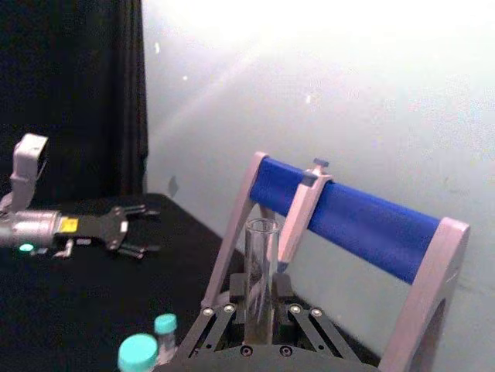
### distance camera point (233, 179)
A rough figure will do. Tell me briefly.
Close to 71 cm.

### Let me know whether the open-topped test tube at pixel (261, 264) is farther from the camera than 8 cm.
Yep

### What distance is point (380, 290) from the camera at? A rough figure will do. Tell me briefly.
46 cm, roughly.

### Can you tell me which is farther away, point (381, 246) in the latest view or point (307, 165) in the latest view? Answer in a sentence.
Point (307, 165) in the latest view is farther.

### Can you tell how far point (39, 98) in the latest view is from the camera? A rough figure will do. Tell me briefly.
Approximately 87 cm.

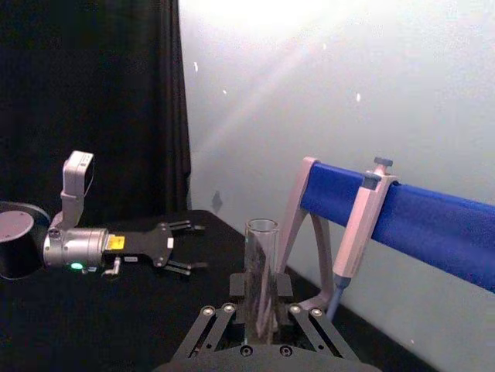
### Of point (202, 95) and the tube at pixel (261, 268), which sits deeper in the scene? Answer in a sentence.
I'd go with point (202, 95).

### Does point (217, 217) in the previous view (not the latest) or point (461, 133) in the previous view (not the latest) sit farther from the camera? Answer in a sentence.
The more distant is point (217, 217) in the previous view (not the latest).

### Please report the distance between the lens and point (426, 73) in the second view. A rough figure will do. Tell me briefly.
Somewhere near 39 cm.

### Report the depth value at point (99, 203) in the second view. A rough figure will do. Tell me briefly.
Looks like 98 cm.

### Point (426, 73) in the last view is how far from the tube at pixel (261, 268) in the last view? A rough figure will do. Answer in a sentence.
That's roughly 38 cm.

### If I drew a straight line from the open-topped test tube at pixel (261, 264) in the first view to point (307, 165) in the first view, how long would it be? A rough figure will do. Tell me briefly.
Around 42 cm.

